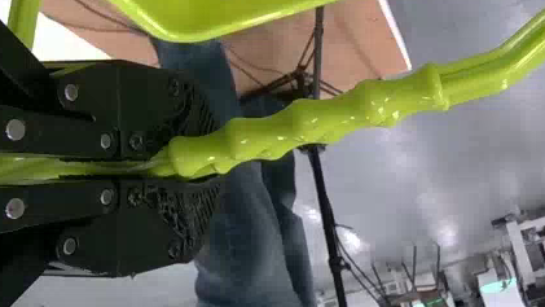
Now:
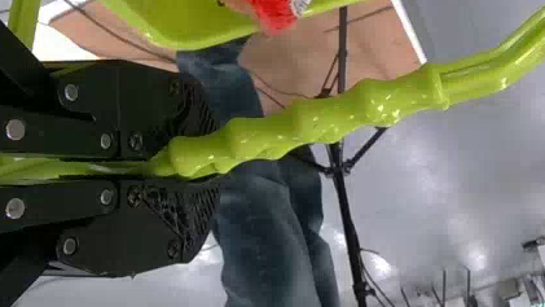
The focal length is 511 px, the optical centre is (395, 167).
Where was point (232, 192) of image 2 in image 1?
hidden
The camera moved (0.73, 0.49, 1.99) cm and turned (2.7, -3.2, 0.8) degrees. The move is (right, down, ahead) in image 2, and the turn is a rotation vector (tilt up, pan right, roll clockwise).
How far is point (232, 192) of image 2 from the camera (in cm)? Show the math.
Match in image 1: hidden, so can't triangulate
Depth by eye: about 109.1 cm
